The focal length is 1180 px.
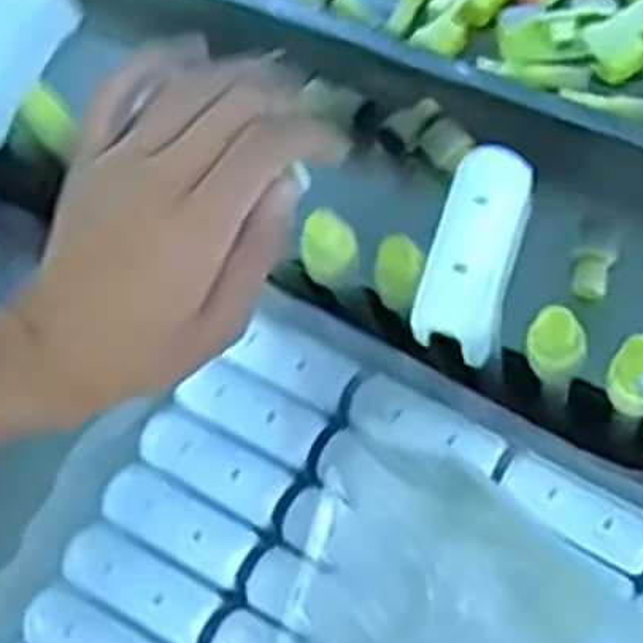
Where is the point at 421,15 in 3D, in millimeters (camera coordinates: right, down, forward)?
(65, -201, 762)

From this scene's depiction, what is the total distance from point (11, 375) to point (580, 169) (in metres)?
0.387

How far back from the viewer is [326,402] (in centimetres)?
57.4

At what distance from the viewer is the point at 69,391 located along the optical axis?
46.6 centimetres

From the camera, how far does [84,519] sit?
584mm

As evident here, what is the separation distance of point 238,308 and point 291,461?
125mm

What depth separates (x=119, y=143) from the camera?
46.9 cm

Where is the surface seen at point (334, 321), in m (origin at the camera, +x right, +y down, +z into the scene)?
(0.007, 0.000, 0.599)

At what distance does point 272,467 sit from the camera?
57.3cm

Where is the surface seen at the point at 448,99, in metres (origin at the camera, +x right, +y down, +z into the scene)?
(0.079, -0.139, 0.727)

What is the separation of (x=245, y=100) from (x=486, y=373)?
0.237m

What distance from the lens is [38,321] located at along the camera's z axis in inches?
18.20

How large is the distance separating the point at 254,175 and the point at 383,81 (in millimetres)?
294

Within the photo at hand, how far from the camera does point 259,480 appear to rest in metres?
0.573

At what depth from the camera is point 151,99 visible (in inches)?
18.49

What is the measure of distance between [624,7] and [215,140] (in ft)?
1.260

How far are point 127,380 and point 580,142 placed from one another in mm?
354

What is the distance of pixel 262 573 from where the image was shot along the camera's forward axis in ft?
1.840
